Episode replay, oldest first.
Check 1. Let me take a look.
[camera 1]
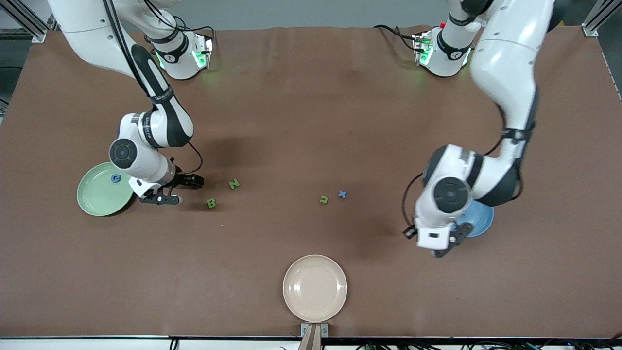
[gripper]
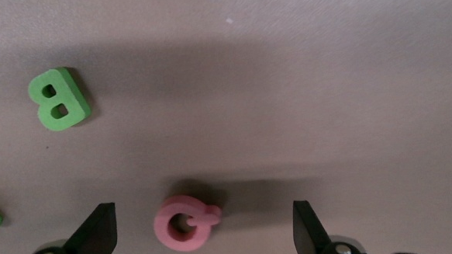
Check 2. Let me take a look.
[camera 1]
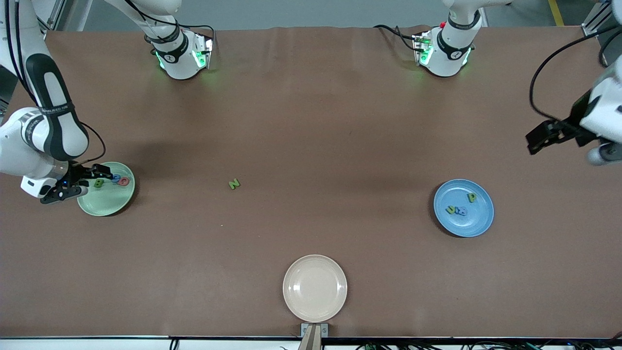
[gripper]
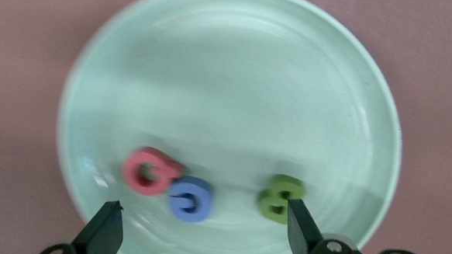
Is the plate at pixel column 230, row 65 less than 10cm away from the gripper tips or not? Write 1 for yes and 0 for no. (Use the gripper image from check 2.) 1
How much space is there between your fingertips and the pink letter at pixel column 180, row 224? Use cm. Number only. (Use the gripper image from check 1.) 2.9
